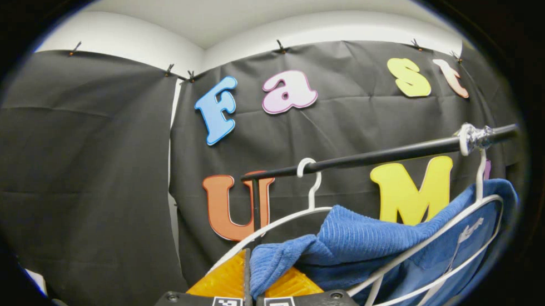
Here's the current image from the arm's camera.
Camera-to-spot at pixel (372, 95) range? It's roughly 522 mm from the lens.
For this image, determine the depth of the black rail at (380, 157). Depth: 174 mm.
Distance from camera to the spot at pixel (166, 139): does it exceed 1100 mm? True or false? false
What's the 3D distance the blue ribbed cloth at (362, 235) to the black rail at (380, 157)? Close to 108 mm.
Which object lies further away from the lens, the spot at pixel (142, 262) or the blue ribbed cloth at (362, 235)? It would be the spot at pixel (142, 262).
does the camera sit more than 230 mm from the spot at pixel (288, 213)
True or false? true
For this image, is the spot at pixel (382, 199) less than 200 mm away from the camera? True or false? false
